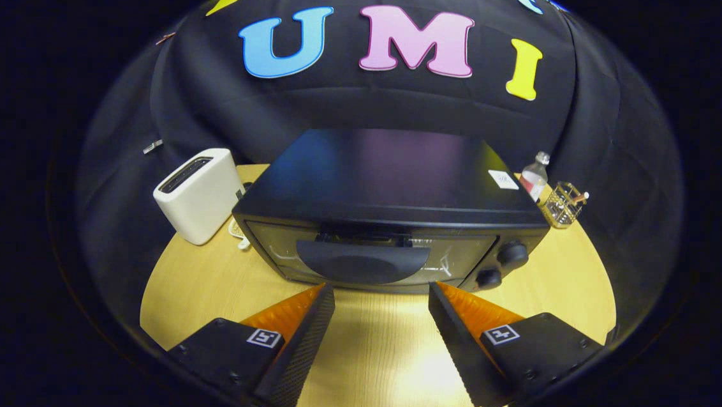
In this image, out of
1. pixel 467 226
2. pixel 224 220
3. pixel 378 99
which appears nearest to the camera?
pixel 467 226

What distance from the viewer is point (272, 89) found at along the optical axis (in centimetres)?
51.7

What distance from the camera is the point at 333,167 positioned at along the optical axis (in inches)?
9.00

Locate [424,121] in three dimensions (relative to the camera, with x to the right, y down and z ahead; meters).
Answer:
(0.196, -0.298, 0.593)

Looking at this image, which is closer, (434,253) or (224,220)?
(434,253)

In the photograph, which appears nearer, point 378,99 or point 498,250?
point 498,250

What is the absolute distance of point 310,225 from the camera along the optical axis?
0.171 m

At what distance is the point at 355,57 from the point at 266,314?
649 millimetres

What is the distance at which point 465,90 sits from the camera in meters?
0.496

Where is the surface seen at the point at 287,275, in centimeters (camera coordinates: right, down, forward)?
(-10.5, 11.3, 26.4)

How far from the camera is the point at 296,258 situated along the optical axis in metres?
0.219

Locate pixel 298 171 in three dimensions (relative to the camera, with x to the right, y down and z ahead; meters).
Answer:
(-0.070, -0.040, 0.223)

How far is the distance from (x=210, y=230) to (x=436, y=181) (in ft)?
1.422

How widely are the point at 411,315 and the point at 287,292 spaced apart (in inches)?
7.17

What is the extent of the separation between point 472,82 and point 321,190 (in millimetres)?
621

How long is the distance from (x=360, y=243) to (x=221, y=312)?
0.276 metres

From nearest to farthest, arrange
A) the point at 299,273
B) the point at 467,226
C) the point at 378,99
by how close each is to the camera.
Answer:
the point at 467,226, the point at 299,273, the point at 378,99

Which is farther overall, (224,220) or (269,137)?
(269,137)

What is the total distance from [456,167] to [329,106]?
0.500 metres

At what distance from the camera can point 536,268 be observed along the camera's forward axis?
25.0 centimetres

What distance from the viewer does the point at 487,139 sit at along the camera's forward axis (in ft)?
2.010

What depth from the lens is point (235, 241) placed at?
34.9 centimetres

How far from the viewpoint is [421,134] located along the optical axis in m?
0.306
